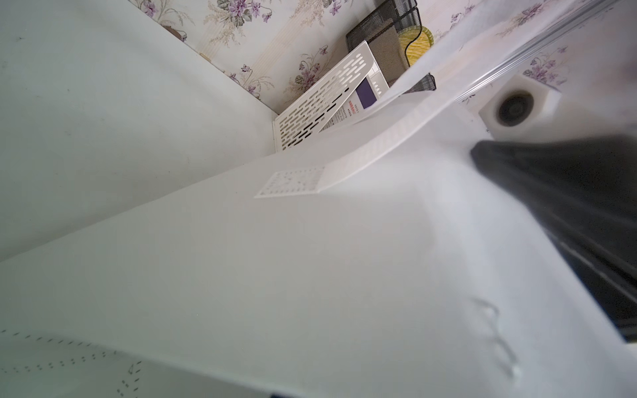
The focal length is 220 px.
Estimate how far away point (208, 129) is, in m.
0.387
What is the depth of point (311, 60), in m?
0.585
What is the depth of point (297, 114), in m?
0.534
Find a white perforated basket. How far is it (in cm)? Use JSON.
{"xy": [302, 120], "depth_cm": 51.6}
